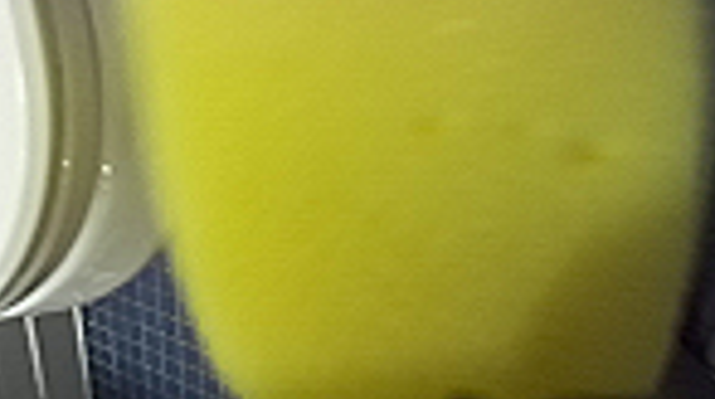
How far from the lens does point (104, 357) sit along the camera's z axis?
101.2cm

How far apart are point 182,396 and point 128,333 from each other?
19.2 centimetres

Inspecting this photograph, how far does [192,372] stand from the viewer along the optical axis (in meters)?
0.90

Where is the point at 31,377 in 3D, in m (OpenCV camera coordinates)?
(-0.733, 0.400, 0.902)

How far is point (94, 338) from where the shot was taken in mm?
1011

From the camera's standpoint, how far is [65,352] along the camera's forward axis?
0.98 m

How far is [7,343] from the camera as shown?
84.0cm

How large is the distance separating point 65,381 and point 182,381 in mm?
333

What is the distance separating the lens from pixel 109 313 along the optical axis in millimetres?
964

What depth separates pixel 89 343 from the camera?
1.02m

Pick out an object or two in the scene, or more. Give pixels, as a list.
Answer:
- sponge (420, 187)

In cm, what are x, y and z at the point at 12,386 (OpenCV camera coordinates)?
(-74.2, 40.3, 85.9)

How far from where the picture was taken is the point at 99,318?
98.3 centimetres
